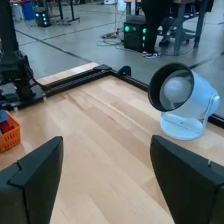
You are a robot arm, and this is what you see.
What's the camera's distance to the white round desk fan near (181, 102)?
[a] 18.1 inches [b] 10.0 inches
-> a
Is the camera closer to the point at (96, 150) than to the point at (124, 78)?
[a] No [b] Yes
-> b
I want to know how far the point at (16, 122) is from the camera.
[a] 20.0 inches [b] 9.7 inches
-> a
